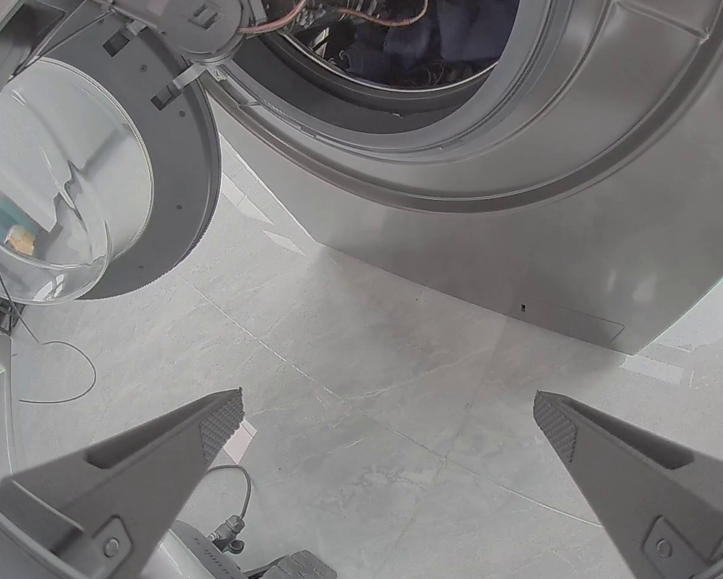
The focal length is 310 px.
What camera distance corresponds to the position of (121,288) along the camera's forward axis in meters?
0.43

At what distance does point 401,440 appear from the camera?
1.435ft

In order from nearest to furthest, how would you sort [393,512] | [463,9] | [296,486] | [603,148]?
[603,148] < [463,9] < [393,512] < [296,486]

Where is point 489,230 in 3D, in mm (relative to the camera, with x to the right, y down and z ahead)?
(116, -52, 265)

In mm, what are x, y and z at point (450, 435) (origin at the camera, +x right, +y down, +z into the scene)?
(120, 206, 412)

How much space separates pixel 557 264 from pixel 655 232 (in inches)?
3.98

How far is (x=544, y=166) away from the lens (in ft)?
0.56

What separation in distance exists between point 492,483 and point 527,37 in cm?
46.3

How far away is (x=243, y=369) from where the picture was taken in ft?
2.02

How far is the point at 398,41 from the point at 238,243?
0.69 m

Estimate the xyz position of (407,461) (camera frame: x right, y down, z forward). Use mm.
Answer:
(61, 247, 422)

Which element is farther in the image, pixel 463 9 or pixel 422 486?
pixel 422 486

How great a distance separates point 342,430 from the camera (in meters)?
0.48

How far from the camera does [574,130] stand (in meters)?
0.14

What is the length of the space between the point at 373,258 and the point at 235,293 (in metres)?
0.38

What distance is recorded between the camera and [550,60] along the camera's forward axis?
0.11 metres

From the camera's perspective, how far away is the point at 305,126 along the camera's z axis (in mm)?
286

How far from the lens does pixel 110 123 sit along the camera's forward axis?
10.02 inches

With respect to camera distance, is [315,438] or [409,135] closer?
[409,135]

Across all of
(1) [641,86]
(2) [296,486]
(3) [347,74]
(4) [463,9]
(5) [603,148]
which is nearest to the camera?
(1) [641,86]

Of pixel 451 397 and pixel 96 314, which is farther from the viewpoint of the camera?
pixel 96 314

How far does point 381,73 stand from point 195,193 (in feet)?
0.88

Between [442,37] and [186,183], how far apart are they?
334 millimetres
